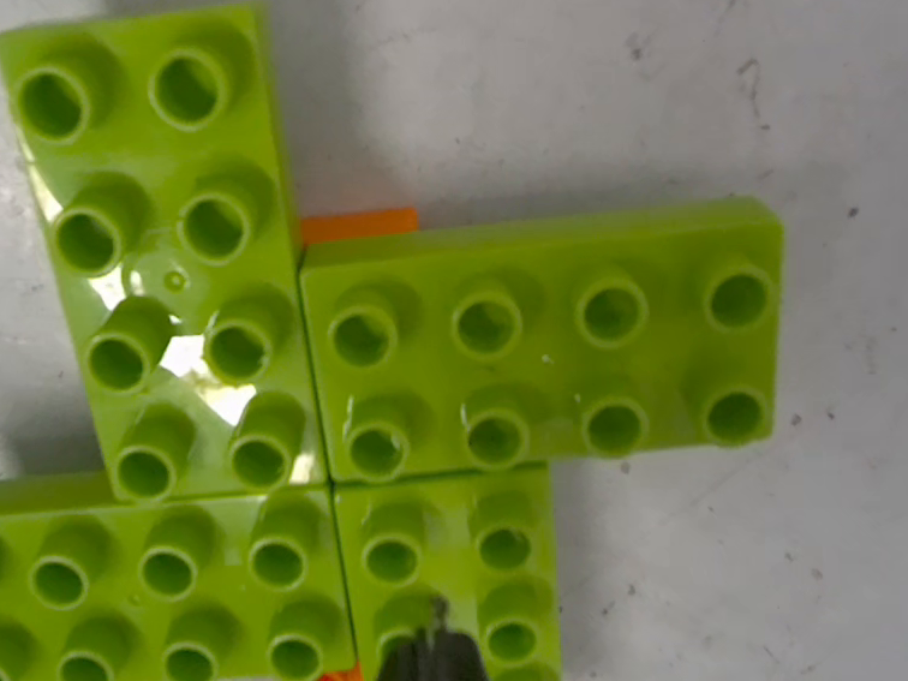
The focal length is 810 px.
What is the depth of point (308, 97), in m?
0.119
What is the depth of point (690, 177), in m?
0.124
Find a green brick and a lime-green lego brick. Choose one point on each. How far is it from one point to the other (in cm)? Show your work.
Green brick: at (141, 101), depth: about 9.8 cm
Lime-green lego brick: at (557, 336), depth: about 10.7 cm
Difference across the image: about 5.9 cm
Depth difference = 10.7 - 9.8 = 0.9 cm
Total distance = sqrt(difference across the image^2 + depth difference^2) = sqrt(5.9^2 + 0.9^2) = 6.0 cm
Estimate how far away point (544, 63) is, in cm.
11.8
